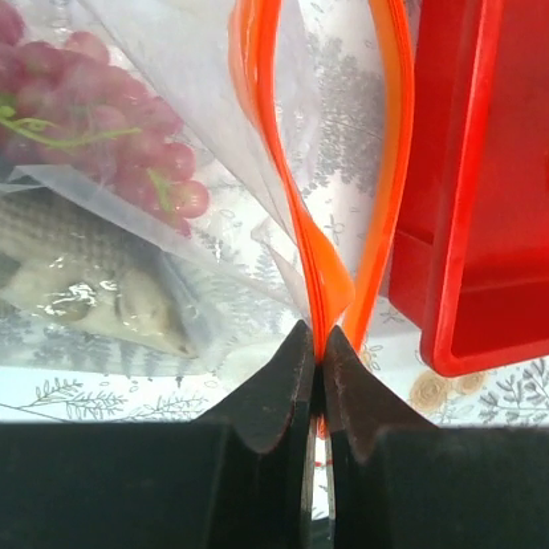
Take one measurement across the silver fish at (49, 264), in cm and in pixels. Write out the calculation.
Real size ≈ 5.6 cm
Opposite edges: (33, 313), (70, 203)
Size in the image = √((70 - 33)² + (313 - 203)²) = 116 px
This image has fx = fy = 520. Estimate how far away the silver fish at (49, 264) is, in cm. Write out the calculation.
Depth = focal length · real size / size in the image = 520 · 5.6 / 116 = 25.1 cm
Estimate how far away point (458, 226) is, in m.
0.267
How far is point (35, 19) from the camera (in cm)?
22.5
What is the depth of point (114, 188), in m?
0.252
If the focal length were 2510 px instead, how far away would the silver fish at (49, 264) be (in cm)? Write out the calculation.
Depth = focal length · real size / size in the image = 2510 · 5.6 / 116 = 121.2 cm
